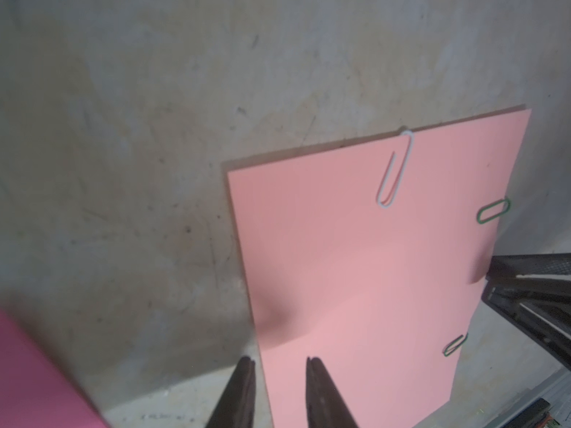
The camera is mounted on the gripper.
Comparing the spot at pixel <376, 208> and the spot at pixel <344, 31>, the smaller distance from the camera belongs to the spot at pixel <344, 31>.
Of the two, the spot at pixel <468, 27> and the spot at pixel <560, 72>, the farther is the spot at pixel <560, 72>.
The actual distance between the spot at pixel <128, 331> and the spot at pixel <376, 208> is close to 9.5 cm.
